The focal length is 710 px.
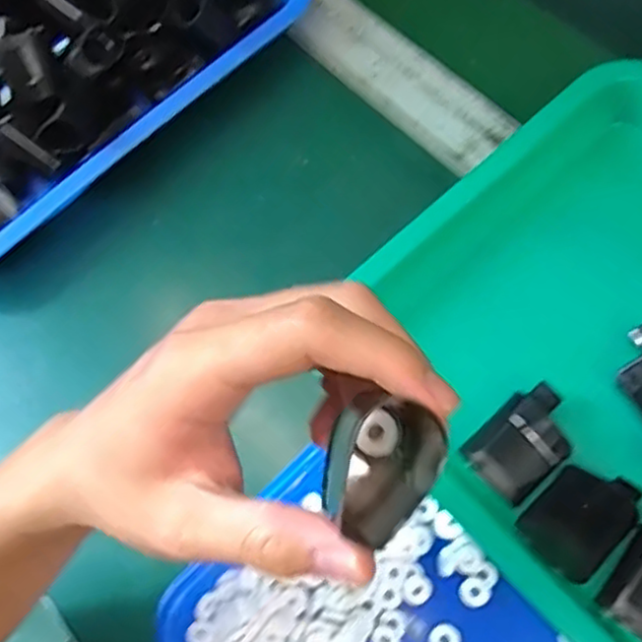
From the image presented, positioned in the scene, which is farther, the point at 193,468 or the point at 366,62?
the point at 366,62

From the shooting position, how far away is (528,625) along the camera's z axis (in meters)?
0.340

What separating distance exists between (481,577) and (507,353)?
11.3 centimetres

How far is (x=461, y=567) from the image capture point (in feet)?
1.141

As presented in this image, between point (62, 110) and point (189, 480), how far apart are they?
0.333 metres

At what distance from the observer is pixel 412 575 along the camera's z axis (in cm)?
35.4

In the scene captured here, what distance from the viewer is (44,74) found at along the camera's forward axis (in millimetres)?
475

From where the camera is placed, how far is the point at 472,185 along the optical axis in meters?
0.375

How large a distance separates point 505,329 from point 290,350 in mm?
211

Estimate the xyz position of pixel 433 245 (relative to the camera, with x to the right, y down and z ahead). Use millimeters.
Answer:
(60, -40, 371)

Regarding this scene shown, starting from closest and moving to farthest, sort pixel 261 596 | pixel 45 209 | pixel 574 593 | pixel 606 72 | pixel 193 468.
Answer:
1. pixel 193 468
2. pixel 574 593
3. pixel 261 596
4. pixel 606 72
5. pixel 45 209

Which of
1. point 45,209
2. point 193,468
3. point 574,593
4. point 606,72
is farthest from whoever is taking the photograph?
point 45,209

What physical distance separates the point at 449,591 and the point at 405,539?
0.033 m

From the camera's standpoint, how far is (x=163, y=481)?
203 millimetres

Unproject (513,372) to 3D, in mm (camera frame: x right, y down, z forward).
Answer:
(99, 26, 357)

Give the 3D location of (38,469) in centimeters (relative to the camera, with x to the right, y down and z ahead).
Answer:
(-9.6, 5.1, 24.6)

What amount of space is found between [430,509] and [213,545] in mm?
199

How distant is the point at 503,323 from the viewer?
1.203ft

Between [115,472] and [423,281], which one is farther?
[423,281]

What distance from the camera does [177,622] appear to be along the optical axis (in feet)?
1.152

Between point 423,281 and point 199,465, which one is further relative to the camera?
point 423,281

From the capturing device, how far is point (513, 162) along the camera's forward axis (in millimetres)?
382

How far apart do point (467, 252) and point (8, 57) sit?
0.329 meters
